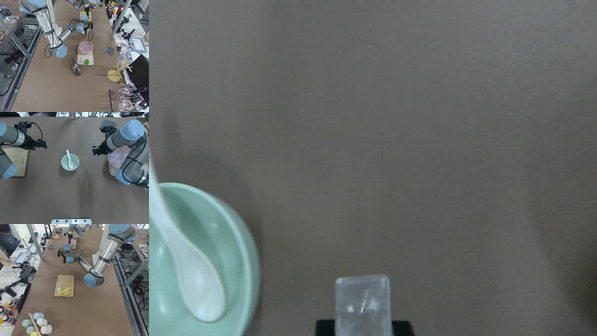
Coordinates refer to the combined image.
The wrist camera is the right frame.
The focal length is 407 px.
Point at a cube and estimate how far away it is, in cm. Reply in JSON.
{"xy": [362, 301], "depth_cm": 14.3}
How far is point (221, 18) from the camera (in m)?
0.370
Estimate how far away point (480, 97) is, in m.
0.296
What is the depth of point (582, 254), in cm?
26.2
